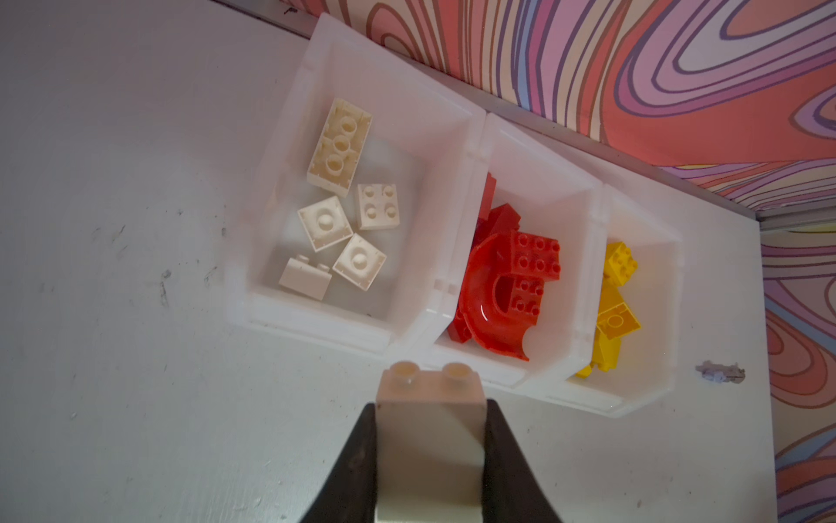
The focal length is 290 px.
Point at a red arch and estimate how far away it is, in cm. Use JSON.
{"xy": [487, 317], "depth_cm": 24.2}
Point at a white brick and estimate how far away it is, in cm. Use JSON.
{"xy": [430, 435], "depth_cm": 8.0}
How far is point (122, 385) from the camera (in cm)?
18.4
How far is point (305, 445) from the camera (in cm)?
21.8
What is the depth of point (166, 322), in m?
0.20
